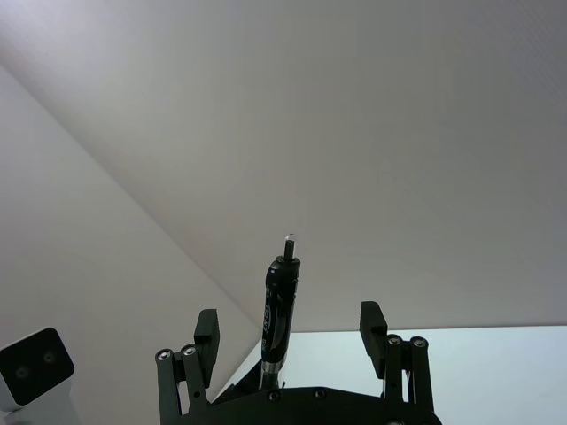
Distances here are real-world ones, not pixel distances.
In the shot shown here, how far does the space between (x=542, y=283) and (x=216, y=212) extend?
1.578ft

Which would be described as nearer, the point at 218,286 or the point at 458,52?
the point at 458,52

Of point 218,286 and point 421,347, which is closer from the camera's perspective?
point 421,347

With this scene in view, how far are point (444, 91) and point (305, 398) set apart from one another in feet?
0.81

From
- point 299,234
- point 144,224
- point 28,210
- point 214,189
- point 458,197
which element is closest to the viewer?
point 458,197

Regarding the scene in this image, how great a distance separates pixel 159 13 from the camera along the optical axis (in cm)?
39.1

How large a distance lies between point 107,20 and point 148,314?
2.008 ft

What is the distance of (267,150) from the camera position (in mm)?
437

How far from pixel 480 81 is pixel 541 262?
0.589ft

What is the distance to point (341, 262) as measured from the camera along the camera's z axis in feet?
1.66

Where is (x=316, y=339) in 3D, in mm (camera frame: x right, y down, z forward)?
(70, 252, 692)

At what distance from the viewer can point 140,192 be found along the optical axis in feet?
2.60

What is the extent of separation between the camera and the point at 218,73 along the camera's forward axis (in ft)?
1.31

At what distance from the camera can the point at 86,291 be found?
0.76 metres

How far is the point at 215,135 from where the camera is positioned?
0.48 metres

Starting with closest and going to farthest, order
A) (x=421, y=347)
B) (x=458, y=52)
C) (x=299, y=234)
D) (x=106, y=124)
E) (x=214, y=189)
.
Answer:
(x=421, y=347) < (x=458, y=52) < (x=299, y=234) < (x=214, y=189) < (x=106, y=124)

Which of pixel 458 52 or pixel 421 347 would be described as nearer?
pixel 421 347

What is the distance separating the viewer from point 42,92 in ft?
2.43

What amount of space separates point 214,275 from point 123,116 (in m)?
0.43

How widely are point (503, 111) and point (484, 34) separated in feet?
0.18

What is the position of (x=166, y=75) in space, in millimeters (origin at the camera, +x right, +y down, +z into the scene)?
(-153, -182, 459)

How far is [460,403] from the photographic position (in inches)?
14.25

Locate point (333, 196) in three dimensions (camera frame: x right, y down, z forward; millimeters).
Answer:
(62, -20, 419)
